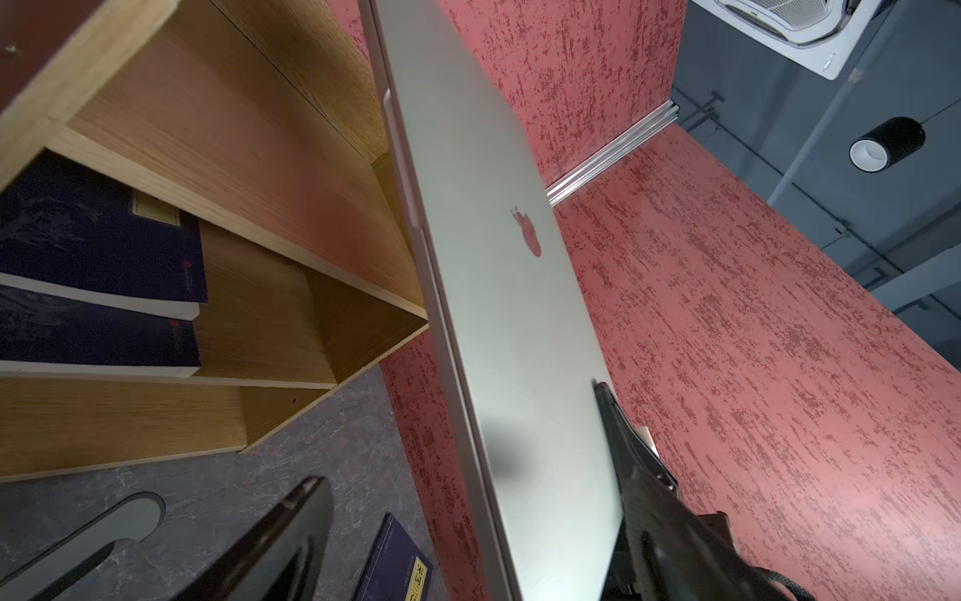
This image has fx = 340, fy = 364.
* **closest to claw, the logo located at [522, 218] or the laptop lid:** laptop lid
